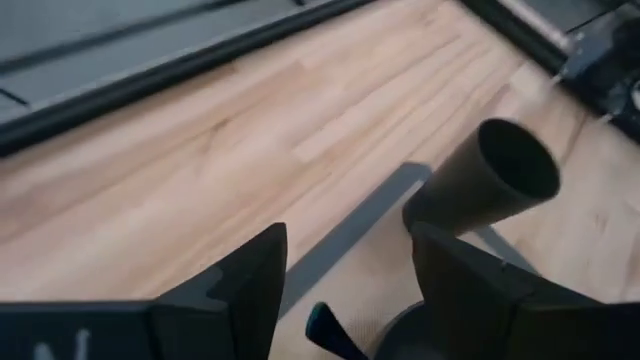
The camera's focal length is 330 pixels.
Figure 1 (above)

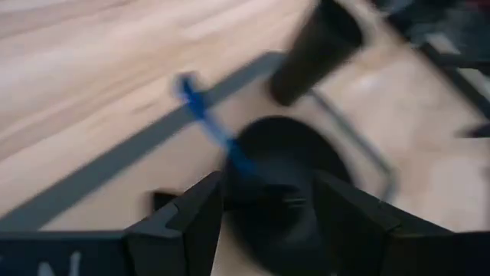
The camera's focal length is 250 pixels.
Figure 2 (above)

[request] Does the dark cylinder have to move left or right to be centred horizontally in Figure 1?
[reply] left
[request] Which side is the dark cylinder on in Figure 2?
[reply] right
